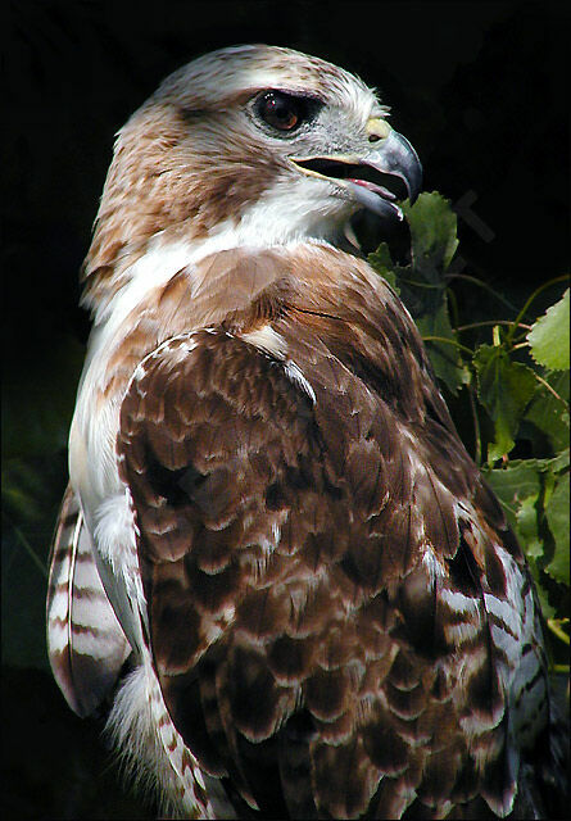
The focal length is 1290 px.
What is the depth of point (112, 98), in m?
0.562
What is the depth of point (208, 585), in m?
0.467
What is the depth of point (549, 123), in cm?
53.2
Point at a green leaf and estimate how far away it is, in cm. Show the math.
Location: (502, 394)
Endpoints: (498, 345), (507, 452)
Size in pixels = √((507 − 498)² + (452 − 345)²) = 107 px
Physical size ≈ 4.3 cm
Depth = focal length × physical size / size in pixels = 1290 × 4.3 / 107 = 51.8 cm
